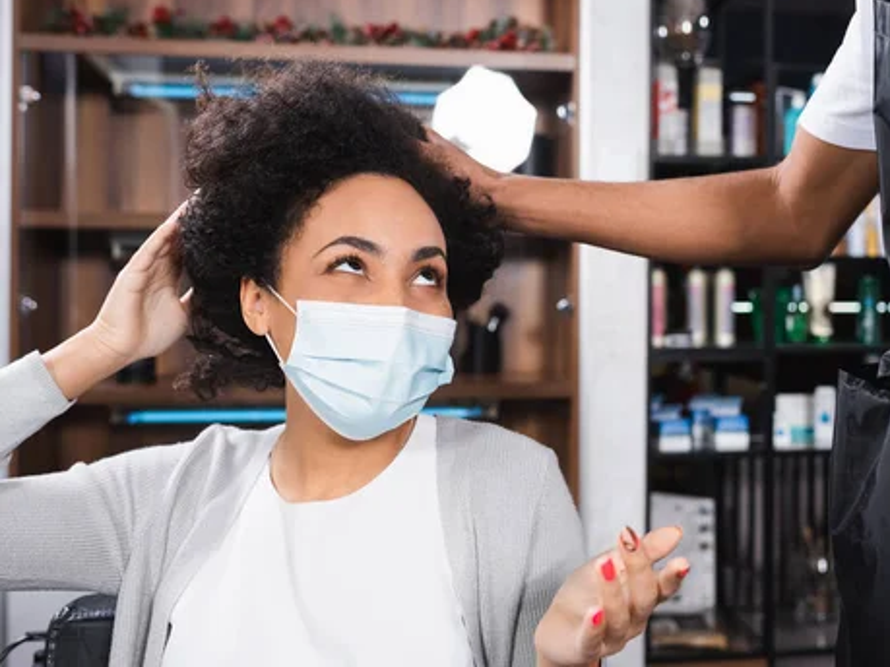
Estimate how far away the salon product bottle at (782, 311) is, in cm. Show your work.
Endpoints: (783, 287), (779, 344)
Physical span ≈ 19.4 cm
Span in the image = √((783 − 779)² + (344 − 287)²) = 57 px
Focal length ≈ 1010 px
Distance = focal length × physical span ÷ span in the image = 1010 × 19.4 ÷ 57 = 343.8 cm
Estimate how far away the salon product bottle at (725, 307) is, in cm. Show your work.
Endpoints: (724, 267), (724, 347)
Physical span ≈ 25.8 cm
Span in the image = 347 − 267 = 80 px
Distance = focal length × physical span ÷ span in the image = 1010 × 25.8 ÷ 80 = 325.7 cm
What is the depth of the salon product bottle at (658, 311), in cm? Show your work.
Endpoints: (659, 266), (658, 347)
Physical span ≈ 25.7 cm
Span in the image = √((659 − 658)² + (347 − 266)²) = 81 px
Distance = focal length × physical span ÷ span in the image = 1010 × 25.7 ÷ 81 = 320.5 cm
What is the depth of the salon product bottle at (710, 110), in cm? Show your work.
Endpoints: (708, 64), (709, 156)
Physical span ≈ 29.3 cm
Span in the image = √((709 − 708)² + (156 − 64)²) = 92 px
Distance = focal length × physical span ÷ span in the image = 1010 × 29.3 ÷ 92 = 321.7 cm
